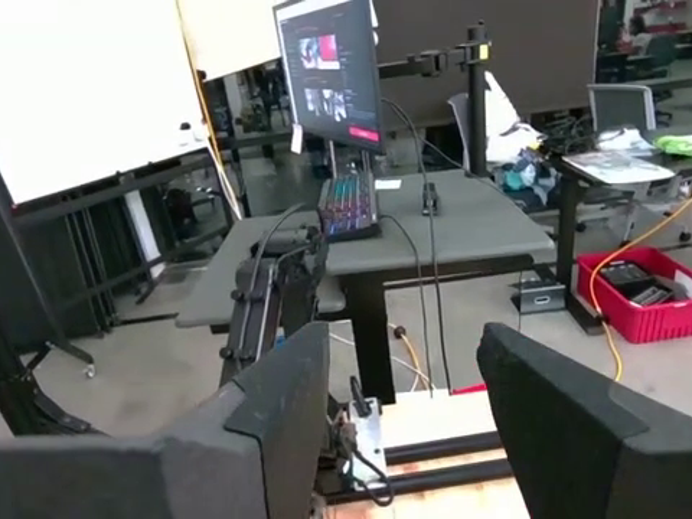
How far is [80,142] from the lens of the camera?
2419 millimetres

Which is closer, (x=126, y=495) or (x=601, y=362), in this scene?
(x=126, y=495)

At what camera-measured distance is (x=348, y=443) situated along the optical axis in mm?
667

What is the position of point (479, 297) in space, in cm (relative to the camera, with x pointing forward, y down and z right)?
(258.9, 21.4, 75.1)

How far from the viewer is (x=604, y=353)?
2002mm

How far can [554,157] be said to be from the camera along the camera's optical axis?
87.57 inches

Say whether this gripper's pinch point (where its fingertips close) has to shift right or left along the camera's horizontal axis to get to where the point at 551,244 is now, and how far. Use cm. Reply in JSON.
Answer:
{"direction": "right", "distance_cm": 37.8}

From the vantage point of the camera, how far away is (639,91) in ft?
8.08

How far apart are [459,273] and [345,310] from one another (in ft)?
0.81

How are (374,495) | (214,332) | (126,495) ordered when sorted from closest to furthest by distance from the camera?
(126,495), (374,495), (214,332)

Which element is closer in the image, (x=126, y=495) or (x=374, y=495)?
(x=126, y=495)

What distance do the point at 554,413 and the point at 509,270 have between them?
866mm

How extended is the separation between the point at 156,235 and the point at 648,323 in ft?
9.68

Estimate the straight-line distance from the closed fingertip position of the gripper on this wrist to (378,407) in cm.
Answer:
75.2

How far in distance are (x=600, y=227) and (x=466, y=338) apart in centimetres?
154.1

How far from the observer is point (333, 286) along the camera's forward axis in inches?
38.57

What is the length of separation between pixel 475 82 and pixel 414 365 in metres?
1.31

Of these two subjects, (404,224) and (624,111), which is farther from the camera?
(624,111)

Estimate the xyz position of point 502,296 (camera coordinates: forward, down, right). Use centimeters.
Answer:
(256.8, 20.5, 87.5)

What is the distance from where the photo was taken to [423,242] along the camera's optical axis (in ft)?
3.11

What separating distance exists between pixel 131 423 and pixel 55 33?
6.076 feet

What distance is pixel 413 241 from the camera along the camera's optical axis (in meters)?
0.96

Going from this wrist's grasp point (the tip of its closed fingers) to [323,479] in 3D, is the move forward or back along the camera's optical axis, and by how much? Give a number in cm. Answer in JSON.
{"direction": "forward", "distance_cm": 56.1}

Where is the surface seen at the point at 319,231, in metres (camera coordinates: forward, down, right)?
(0.573, -0.034, -0.032)

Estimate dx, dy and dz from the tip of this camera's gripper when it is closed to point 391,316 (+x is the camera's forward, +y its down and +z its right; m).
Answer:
(2.436, 0.292, 0.236)

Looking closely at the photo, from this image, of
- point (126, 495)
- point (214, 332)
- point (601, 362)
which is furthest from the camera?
point (601, 362)

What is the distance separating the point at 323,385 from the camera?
9.5 centimetres
